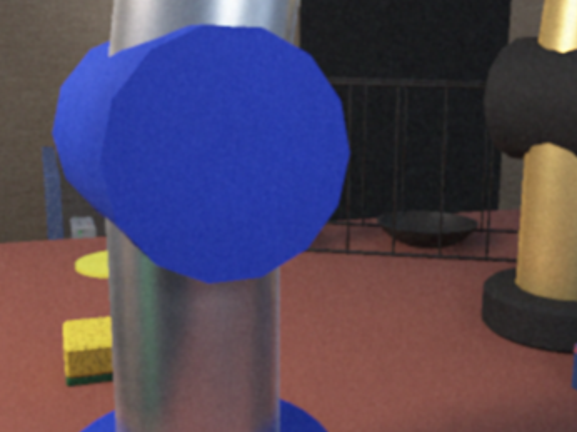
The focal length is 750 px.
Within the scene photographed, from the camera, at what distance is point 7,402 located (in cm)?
48.3

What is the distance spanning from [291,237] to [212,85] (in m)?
0.067

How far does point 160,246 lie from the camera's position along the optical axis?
10.87 inches

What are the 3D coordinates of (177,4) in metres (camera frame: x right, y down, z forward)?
(-0.041, -0.079, 0.285)

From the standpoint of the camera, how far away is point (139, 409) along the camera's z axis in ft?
1.051

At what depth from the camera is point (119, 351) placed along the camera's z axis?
32.5 cm

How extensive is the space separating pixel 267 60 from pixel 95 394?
0.974ft

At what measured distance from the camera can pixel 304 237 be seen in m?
0.300

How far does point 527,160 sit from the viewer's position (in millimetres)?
577

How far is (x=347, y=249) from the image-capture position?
83.3cm

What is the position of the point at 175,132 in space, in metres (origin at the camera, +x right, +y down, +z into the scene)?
(-0.040, -0.030, 0.271)

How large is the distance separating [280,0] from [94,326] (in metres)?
0.318

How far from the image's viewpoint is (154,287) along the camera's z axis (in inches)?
12.01
